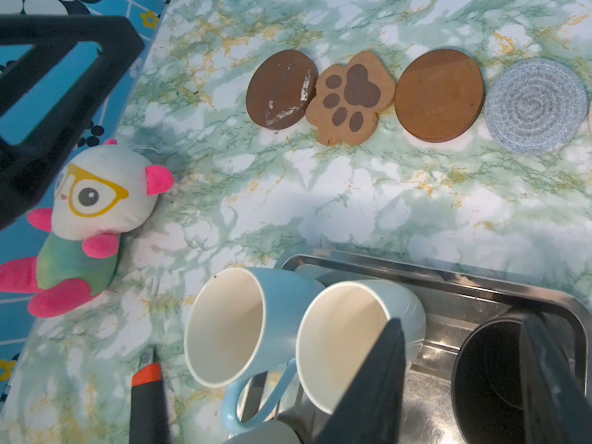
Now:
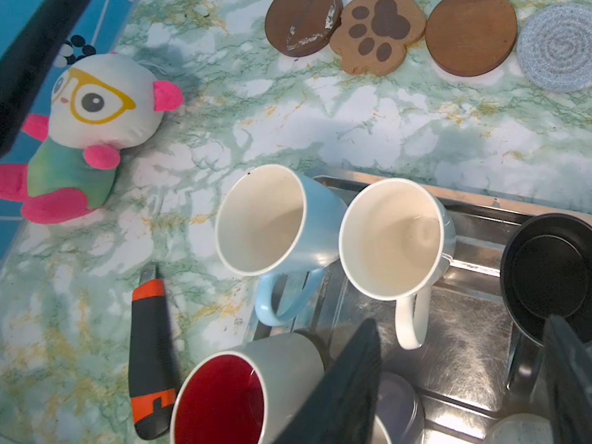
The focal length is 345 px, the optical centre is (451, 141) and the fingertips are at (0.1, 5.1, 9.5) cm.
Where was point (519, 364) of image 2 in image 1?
out of view
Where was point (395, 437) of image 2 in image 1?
out of view
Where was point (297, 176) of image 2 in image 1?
[259, 273]
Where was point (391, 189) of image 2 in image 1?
[346, 290]
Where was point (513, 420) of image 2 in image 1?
out of view
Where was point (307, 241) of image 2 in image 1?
[278, 335]
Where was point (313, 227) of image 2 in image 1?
[280, 324]
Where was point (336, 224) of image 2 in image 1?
[296, 326]
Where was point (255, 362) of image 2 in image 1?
out of view
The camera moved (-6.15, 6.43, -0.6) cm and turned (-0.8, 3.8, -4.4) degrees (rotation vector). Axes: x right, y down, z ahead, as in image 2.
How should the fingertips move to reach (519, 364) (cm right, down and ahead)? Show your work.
Same point in image 1: out of view, so can't triangulate
Depth: about 24.1 cm
Right of the camera: about 4.7 cm
Down from the camera: about 14.6 cm
From the fingertips = (right, down, depth) - fingertips = (4.7, 14.6, 24.1) - (0.1, 5.1, 9.5) = (4.6, 9.5, 14.6) cm
Would closing now pinch that exact spot? no
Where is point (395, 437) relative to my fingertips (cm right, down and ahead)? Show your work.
Same point in image 1: out of view, so can't triangulate
Depth: about 23.5 cm
Right of the camera: about -3.9 cm
Down from the camera: about 18.9 cm
From the fingertips = (right, down, depth) - fingertips = (-3.9, 18.9, 23.5) - (0.1, 5.1, 9.5) = (-4.0, 13.8, 14.0) cm
Would closing now pinch that exact spot? no
